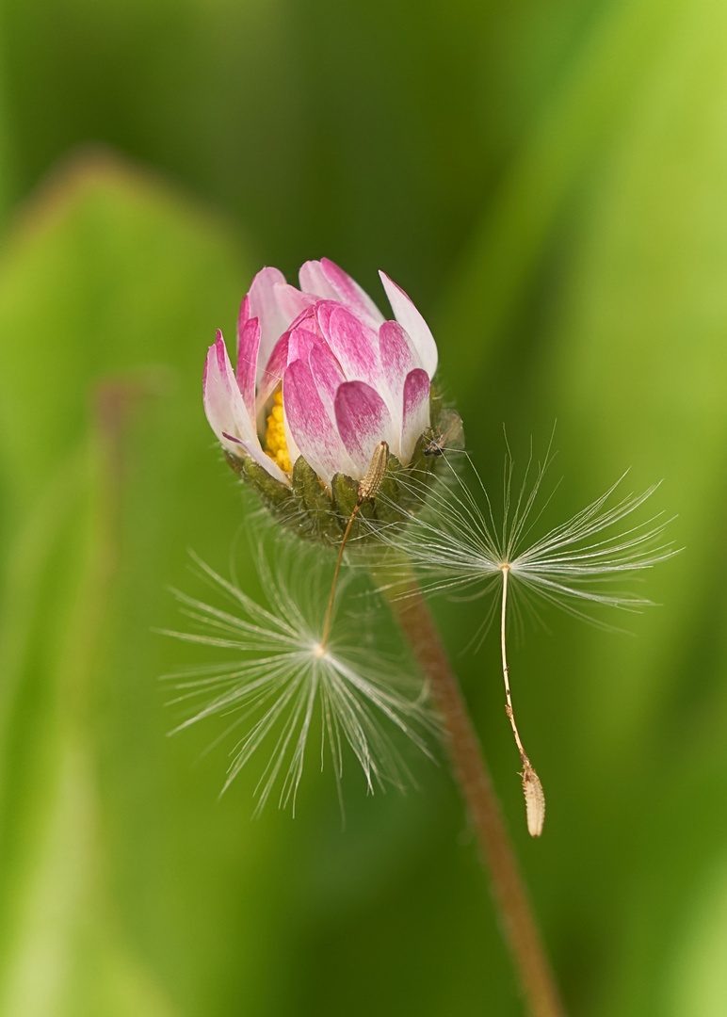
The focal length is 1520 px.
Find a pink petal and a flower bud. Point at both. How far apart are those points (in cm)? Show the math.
Pink petal: at (313, 423), depth: about 7.1 cm
Flower bud: at (328, 401), depth: about 7.1 cm
Difference across the image: about 0.1 cm
Depth difference = 7.1 - 7.1 = 0.0 cm
Total distance = sqrt(difference across the image^2 + depth difference^2) = sqrt(0.1^2 + 0.0^2) = 0.1 cm
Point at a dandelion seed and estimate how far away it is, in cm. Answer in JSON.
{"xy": [532, 566], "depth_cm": 8.4}
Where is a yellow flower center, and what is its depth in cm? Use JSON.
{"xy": [278, 434], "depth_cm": 7.6}
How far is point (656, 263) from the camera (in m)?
0.099
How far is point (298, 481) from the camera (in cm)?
7.2
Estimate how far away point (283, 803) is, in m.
0.102
